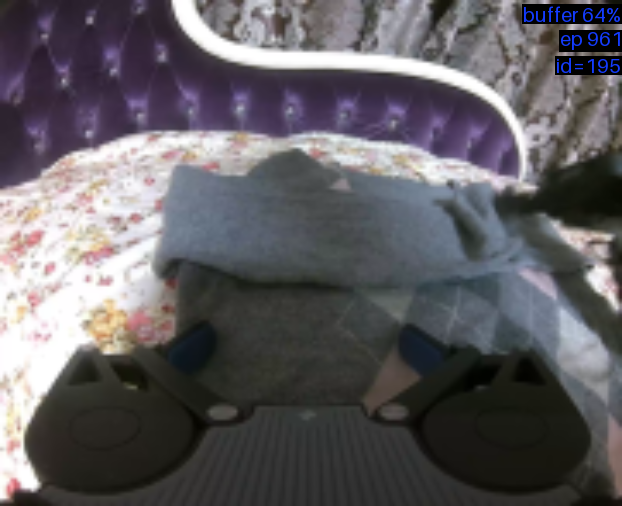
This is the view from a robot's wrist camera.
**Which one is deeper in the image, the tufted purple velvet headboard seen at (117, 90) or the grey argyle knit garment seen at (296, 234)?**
tufted purple velvet headboard

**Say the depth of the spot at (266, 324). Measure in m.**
0.136

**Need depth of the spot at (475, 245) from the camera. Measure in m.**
0.194

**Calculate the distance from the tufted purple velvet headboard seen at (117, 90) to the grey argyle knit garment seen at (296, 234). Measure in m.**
0.464

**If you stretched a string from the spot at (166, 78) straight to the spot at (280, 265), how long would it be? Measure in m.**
0.454

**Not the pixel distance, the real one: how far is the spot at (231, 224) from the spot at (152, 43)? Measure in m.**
0.457

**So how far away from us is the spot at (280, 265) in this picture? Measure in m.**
0.155

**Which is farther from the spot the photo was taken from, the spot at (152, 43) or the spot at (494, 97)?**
spot at (494, 97)

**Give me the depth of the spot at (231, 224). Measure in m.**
0.171

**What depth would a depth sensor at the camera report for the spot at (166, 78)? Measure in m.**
0.387

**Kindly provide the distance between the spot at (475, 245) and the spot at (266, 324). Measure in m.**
0.164

